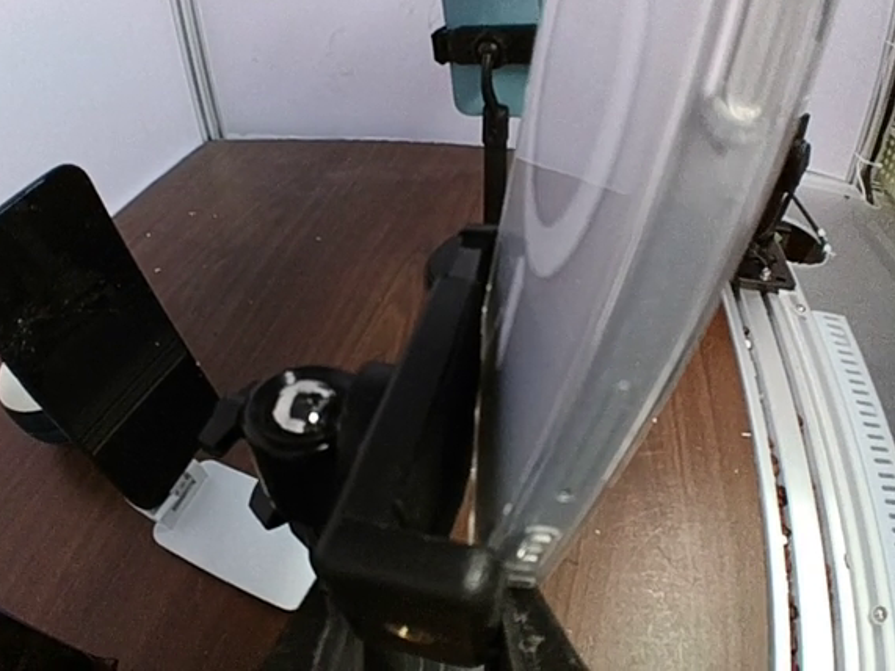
Q1. For 'the gripper does not have the dark phone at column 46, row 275 on its ___ side' to be accurate in the camera view, which word goes in the blank, left or right?
A1. Right

Q2. Between the white stand at column 206, row 522 and the image centre, which has the larger pixel x-coordinate, the centre or the object?
A2. The centre

Q3. Would the white stand at column 206, row 522 be on the right or left hand side of a person facing the camera head-on?
A3. Right

Q4. After mirroring the image top-to-bottom, on which side of the gripper, left or right, would the dark phone sit?
A4. Left

